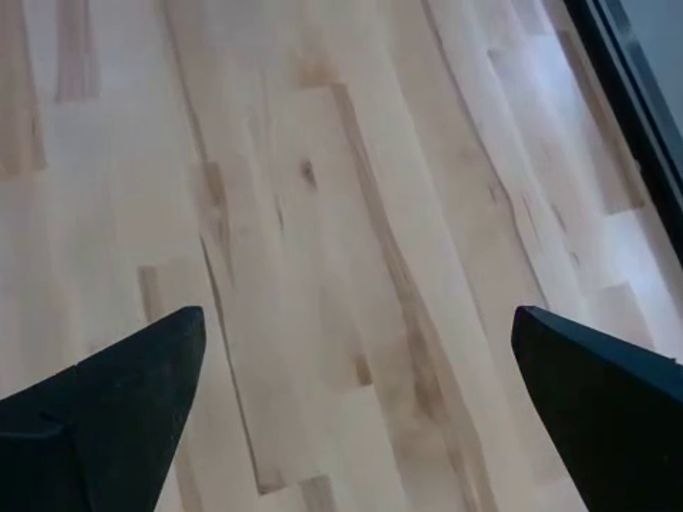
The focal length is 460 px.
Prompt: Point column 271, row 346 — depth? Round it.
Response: about 0.30 m

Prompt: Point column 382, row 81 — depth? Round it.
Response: about 0.37 m

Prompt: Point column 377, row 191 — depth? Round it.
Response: about 0.35 m

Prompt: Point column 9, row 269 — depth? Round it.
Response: about 0.28 m

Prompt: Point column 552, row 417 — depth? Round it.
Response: about 0.09 m

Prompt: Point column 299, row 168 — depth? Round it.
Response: about 0.34 m

